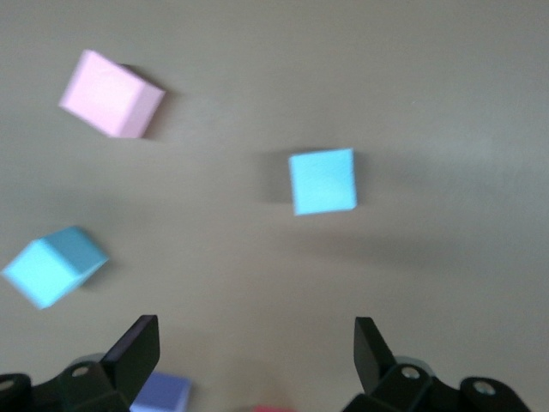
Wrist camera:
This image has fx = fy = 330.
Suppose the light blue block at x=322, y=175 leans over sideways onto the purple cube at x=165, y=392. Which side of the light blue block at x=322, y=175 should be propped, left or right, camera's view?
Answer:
left
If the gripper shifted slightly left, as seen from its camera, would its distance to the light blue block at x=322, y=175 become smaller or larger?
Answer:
larger
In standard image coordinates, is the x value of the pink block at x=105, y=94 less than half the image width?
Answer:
yes
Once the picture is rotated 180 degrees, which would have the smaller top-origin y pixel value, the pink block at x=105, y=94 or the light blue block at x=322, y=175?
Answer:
the light blue block
